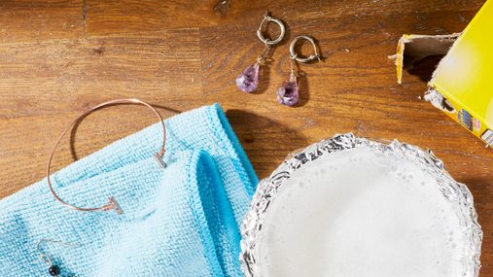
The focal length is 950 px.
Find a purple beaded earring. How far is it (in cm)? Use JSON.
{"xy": [254, 69], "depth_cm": 48.5}
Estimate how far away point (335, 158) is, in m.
0.446
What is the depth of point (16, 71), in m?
0.489
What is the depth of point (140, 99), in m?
0.489
